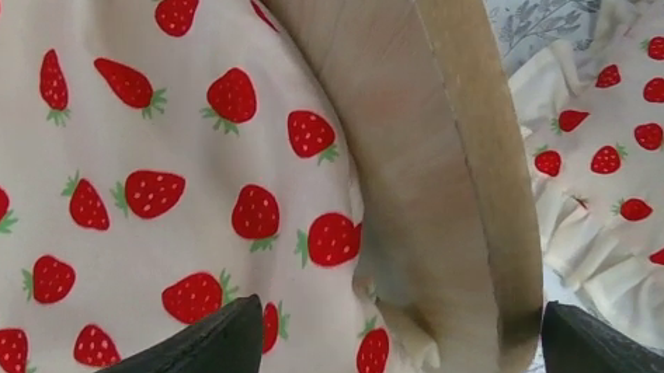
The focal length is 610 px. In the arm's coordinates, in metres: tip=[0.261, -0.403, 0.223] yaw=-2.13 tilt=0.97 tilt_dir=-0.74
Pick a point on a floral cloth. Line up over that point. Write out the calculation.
Floral cloth: pixel (83, 175)
Going straight down, the gripper lands at: (379, 313)
Error right in the image ~ -0.087 m
Error up in the image ~ 0.040 m
Image right, in the arm's axes = (cos(yaw), sin(yaw)) = (cos(-2.13), sin(-2.13)) = (-0.531, -0.848)
Image up, in the arm's axes = (-sin(yaw), cos(yaw)) = (0.848, -0.531)
Move = error right * image right + error up * image up = -0.087 * (-0.531, -0.848) + 0.040 * (0.848, -0.531) = (0.080, 0.053) m
Goal = tip + move = (0.261, -0.403) + (0.080, 0.053) = (0.341, -0.350) m
Length of the move = sqrt(0.080**2 + 0.053**2) = 0.096 m
Lined up before the move (within 0.02 m)? 0.096 >= 0.02, so no
